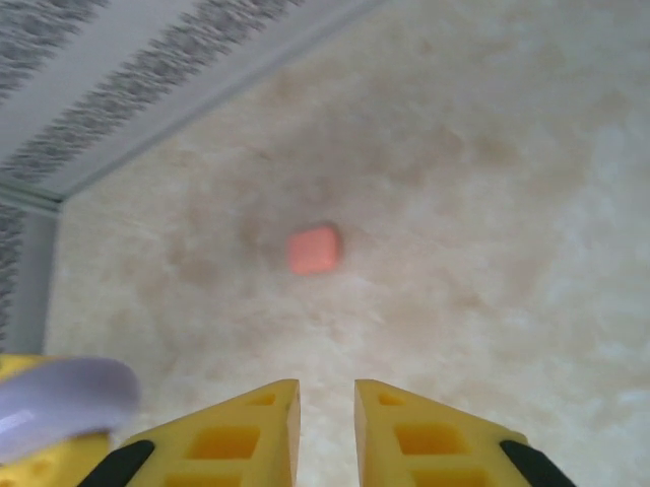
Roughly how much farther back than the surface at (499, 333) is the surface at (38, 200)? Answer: 48.7 centimeters.
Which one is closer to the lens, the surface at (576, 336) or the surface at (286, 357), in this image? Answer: The surface at (576, 336).
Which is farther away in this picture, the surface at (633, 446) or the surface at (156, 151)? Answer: The surface at (156, 151).
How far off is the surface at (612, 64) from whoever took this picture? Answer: 30.9 centimeters.
